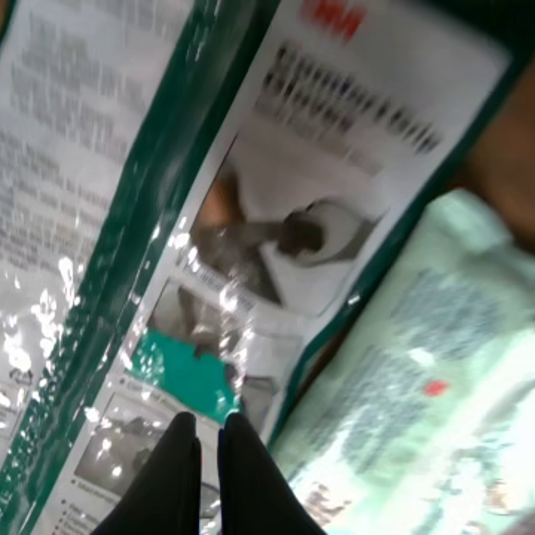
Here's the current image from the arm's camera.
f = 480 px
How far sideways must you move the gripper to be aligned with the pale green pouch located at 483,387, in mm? right 80
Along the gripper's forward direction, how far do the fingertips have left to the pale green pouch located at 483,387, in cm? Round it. 4
